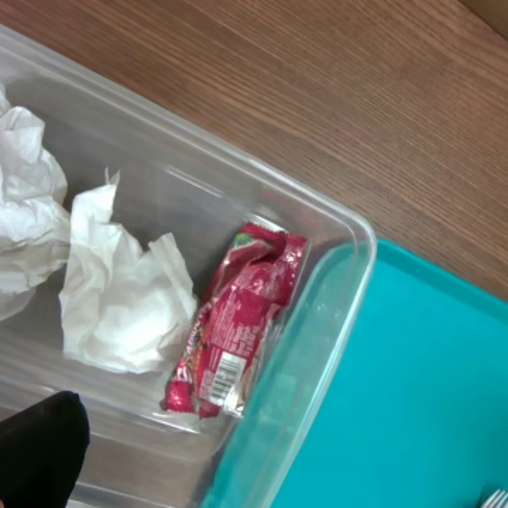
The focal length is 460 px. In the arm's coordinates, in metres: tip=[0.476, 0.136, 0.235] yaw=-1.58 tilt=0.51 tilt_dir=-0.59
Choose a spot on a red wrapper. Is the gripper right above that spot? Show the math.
Red wrapper: pixel (253, 282)
Spot straight below the gripper: (208, 296)
Error right in the image ≈ 0.029 m
Error up in the image ≈ 0.008 m
Image right, in the arm's axes = (cos(yaw), sin(yaw)) = (cos(-1.58), sin(-1.58)) = (-0.009, -1.000)
Image up, in the arm's axes = (-sin(yaw), cos(yaw)) = (1.000, -0.009)
Move = error right × image right + error up × image up = 0.029 × (-0.009, -1.000) + 0.008 × (1.000, -0.009) = (0.008, -0.029) m
New position = tip + move = (0.476, 0.136) + (0.008, -0.029) = (0.484, 0.107) m
Length of the move = √(0.008² + (-0.029)²) = 0.030 m
Lined up (within 0.02 m)? 0.030 ≥ 0.02, so no
